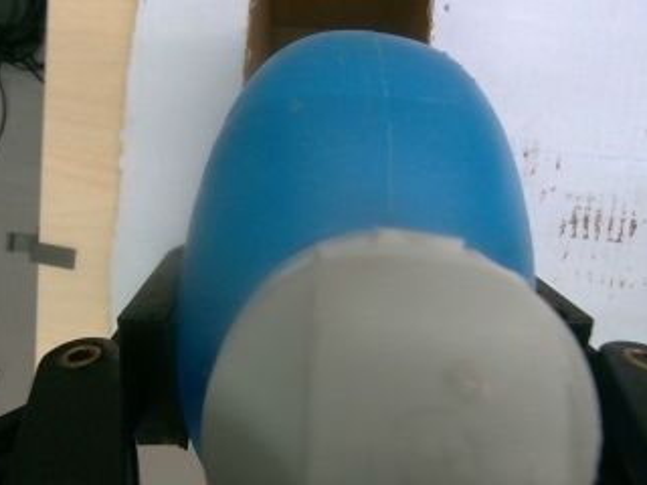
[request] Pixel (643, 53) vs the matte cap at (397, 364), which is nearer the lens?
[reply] The matte cap at (397, 364)
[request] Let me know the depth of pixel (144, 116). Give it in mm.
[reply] 399 mm
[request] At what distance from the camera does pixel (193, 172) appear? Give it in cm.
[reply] 40.7 cm
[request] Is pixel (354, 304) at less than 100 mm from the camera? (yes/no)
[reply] Yes
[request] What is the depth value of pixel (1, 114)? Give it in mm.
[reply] 989 mm
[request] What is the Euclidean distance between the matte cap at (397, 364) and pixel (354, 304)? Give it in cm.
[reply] 1.0 cm
